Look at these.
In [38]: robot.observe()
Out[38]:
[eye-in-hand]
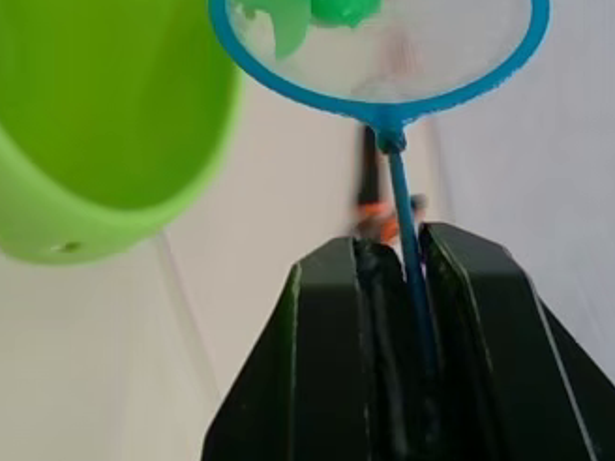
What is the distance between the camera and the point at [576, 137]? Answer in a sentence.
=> The camera sees the point at [576, 137] at a depth of 59.3cm.
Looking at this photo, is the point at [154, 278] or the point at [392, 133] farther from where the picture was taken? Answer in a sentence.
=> Checking the point at [154, 278] against the point at [392, 133], the farther from the camera turns out to be the point at [154, 278].
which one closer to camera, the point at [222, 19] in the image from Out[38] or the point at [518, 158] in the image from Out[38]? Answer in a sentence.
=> Checking the point at [222, 19] in the image from Out[38] against the point at [518, 158] in the image from Out[38], the one with less depth is the point at [222, 19] in the image from Out[38].
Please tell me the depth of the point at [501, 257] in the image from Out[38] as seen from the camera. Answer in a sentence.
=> The range from the camera to the point at [501, 257] in the image from Out[38] is 7.8cm.
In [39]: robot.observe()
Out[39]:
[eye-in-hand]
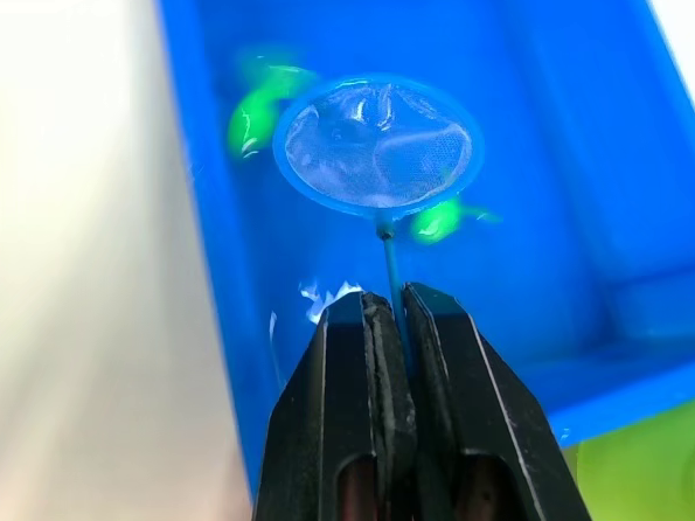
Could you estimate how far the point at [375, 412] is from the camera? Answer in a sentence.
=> The range from the camera to the point at [375, 412] is 6.2cm.
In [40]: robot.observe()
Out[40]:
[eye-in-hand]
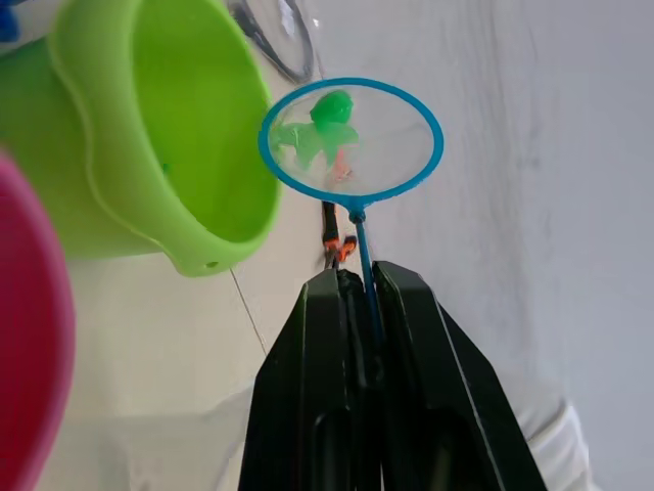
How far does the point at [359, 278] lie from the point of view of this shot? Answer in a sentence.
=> The range from the camera to the point at [359, 278] is 9.6cm.
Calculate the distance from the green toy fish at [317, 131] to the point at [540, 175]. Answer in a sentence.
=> Measured point to point, the green toy fish at [317, 131] and the point at [540, 175] are 53.0cm apart.
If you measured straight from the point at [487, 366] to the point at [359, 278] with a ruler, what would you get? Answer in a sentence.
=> The point at [487, 366] and the point at [359, 278] sit about 3.9cm from each other.
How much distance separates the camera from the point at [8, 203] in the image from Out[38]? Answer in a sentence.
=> The distance between the lens and the point at [8, 203] in the image from Out[38] is 15.1cm.
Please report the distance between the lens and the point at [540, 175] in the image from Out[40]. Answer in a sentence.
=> The z-distance from the camera to the point at [540, 175] in the image from Out[40] is 59.0cm.
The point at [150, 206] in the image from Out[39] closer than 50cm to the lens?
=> yes
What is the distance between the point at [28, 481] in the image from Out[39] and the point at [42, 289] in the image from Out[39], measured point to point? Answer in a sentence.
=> The 3D distance between the point at [28, 481] in the image from Out[39] and the point at [42, 289] in the image from Out[39] comes to 7.2cm.
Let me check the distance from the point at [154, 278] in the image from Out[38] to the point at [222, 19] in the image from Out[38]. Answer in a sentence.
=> Between the point at [154, 278] in the image from Out[38] and the point at [222, 19] in the image from Out[38], the distance is 16.2cm.
